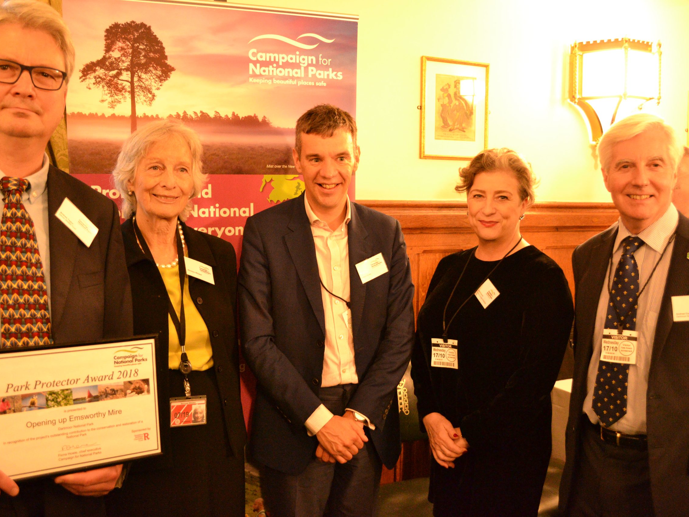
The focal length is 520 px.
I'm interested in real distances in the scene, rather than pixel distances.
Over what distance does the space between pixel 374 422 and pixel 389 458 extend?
9.4 inches

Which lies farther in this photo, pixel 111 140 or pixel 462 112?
pixel 462 112

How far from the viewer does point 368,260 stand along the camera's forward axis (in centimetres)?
218

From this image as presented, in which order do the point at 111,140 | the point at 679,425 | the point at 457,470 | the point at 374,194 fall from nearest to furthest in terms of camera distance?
the point at 679,425
the point at 457,470
the point at 111,140
the point at 374,194

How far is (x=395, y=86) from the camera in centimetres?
349

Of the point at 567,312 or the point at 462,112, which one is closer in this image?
the point at 567,312

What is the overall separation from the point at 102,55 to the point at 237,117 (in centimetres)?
68

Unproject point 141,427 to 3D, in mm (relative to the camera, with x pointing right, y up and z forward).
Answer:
(-586, -487, 1489)

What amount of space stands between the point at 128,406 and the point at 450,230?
2.65 metres

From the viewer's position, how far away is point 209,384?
1.98m

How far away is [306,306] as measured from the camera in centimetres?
210

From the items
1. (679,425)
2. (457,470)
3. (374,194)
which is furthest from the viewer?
(374,194)

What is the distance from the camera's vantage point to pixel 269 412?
210cm

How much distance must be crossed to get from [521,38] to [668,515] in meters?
3.26

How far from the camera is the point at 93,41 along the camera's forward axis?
243 centimetres

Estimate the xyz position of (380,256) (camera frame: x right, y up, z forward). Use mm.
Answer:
(153, 9, 2217)

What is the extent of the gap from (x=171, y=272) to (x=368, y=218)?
0.87 meters

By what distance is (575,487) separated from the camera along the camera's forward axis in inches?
80.5

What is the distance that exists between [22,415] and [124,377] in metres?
0.26

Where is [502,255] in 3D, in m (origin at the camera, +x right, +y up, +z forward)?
(0.67, 0.01, 2.19)

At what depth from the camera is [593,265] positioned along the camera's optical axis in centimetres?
213

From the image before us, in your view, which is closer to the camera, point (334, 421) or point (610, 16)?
point (334, 421)

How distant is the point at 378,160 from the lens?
3.50 metres
